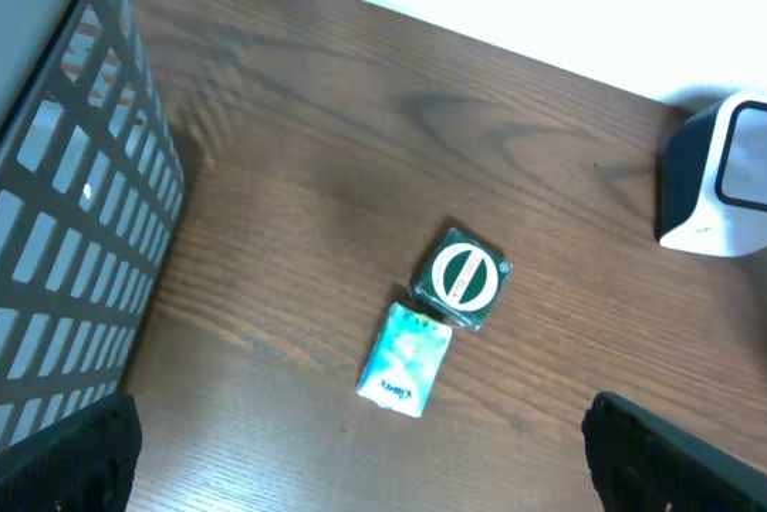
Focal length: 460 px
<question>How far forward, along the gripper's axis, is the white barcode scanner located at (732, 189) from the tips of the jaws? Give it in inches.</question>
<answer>Something like 11.4 inches.</answer>
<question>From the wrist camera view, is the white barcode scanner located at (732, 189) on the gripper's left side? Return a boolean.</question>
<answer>False</answer>
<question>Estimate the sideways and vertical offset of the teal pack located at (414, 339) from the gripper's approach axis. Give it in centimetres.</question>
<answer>In the gripper frame, pointing the fingers straight at the teal pack located at (414, 339) calls for a shift of 4.3 centimetres right and 14.1 centimetres down.</answer>
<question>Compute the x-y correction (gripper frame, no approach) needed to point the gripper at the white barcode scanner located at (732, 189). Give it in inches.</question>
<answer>The in-plane displacement from the gripper axis to the white barcode scanner located at (732, 189) amounts to 12.0 inches right and 1.7 inches down.</answer>
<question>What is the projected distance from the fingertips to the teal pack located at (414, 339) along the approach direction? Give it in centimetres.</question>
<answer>Around 22.0 centimetres forward.</answer>
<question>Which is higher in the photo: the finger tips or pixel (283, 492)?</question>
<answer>In the photo, the finger tips appear higher than pixel (283, 492).</answer>
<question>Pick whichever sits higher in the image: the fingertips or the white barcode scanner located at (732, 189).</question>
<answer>In the image, the white barcode scanner located at (732, 189) appears higher than the fingertips.</answer>
